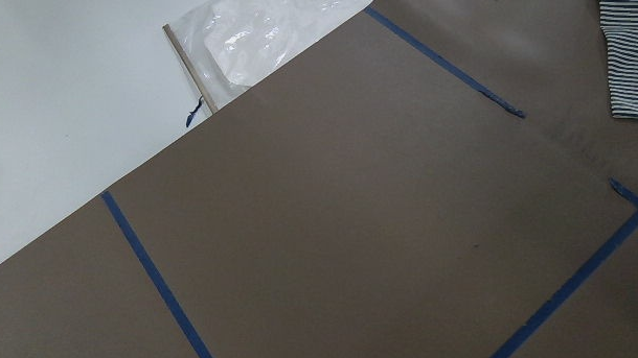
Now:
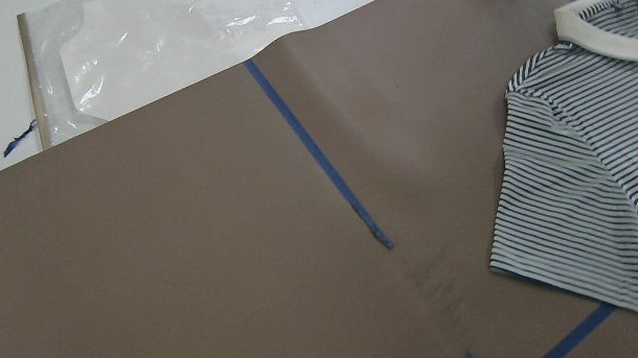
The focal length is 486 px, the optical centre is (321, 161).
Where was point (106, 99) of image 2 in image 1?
[250, 71]
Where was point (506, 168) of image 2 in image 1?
[608, 41]
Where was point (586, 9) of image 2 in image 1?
out of view
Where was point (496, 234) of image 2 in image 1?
[612, 90]
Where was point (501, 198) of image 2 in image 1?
[609, 64]
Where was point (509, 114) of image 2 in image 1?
[601, 0]
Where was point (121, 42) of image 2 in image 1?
[250, 28]
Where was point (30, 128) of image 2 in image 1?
[200, 103]
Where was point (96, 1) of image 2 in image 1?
[221, 2]
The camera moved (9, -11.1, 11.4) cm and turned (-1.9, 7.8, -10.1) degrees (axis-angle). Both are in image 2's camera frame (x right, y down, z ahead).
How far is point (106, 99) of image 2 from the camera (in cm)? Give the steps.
In image 1: (250, 71)
Lens distortion: small
With the camera's turn undone = (250, 71) rotated by (1.9, -7.8, 10.1) degrees = (199, 34)
Disparity in x = 199 - 106 = 93 px
Pixels from centre = 199 - 321 = -122 px
Depth = (focal length · move right - pixels from centre · move ahead) / disparity = (486 · 9 - (-122) · 11.4) / 93 = (4374 - (-1390.8)) / 93 = 5764.8 / 93 = 62.0 cm
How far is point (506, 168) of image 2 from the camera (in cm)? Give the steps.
In image 1: (608, 41)
Lens distortion: small
With the camera's turn undone = (608, 41) rotated by (1.9, -7.8, 10.1) degrees = (543, 76)
Disparity in y = 76 - 168 = -92 px
Pixels from centre = 76 - 161 = -85 px
Depth = (focal length · move down - pixels from centre · move ahead) / disparity = (486 · (-11.1) - (-85) · 11.4) / (-92) = (-5394.6 - (-969)) / (-92) = -4425.6 / (-92) = 48.1 cm
